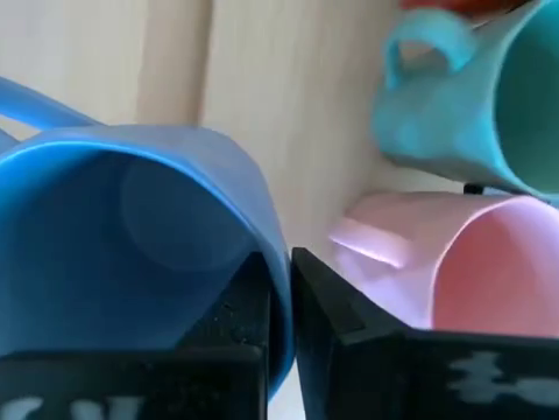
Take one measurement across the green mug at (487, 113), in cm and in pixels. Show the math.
Actual size: about 7.2 cm
Opposite edges: (487, 25), (487, 184)
Size in the image = 184 - 25 = 159 px
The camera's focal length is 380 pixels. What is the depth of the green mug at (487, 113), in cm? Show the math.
Distance from the camera = focal length * actual size / size in the image = 380 * 7.2 / 159 = 17.2 cm
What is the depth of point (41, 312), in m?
0.114
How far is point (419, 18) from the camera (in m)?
0.172
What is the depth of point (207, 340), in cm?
6.1
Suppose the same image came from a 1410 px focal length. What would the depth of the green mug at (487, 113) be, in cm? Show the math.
Distance from the camera = focal length * actual size / size in the image = 1410 * 7.2 / 159 = 63.8 cm
